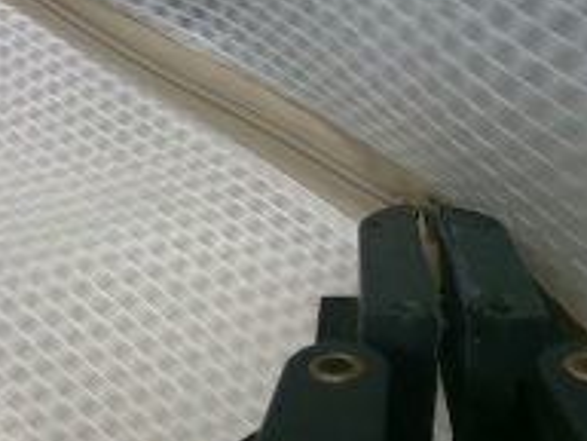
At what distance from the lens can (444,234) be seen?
3.85 inches

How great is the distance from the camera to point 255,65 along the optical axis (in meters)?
0.121

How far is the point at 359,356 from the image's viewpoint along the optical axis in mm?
70

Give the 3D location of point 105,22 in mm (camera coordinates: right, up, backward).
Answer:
(-39, 42, -146)

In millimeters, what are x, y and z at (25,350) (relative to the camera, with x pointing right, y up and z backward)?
(-47, -23, -123)

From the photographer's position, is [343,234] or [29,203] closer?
[343,234]

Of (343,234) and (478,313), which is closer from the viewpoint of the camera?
(478,313)

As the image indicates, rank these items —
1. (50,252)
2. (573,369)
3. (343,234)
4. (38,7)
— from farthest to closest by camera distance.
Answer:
(38,7), (50,252), (343,234), (573,369)

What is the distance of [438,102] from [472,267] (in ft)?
0.147

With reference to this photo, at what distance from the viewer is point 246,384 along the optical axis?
0.347 ft

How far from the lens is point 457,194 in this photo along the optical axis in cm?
11.3

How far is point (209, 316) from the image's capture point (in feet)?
0.372

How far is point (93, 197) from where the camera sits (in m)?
0.137

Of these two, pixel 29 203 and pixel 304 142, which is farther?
pixel 29 203

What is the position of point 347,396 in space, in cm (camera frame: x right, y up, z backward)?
(0.5, -1.7, -6.5)

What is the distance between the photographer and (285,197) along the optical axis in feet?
0.383

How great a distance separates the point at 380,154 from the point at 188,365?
48mm

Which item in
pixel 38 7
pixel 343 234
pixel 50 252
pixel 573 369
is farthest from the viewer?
pixel 38 7

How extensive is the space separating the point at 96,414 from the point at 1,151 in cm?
7.1

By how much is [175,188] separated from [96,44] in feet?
0.138

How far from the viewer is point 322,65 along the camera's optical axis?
0.121 metres

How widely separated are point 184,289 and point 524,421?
65 millimetres

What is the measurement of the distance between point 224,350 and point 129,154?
0.049 meters
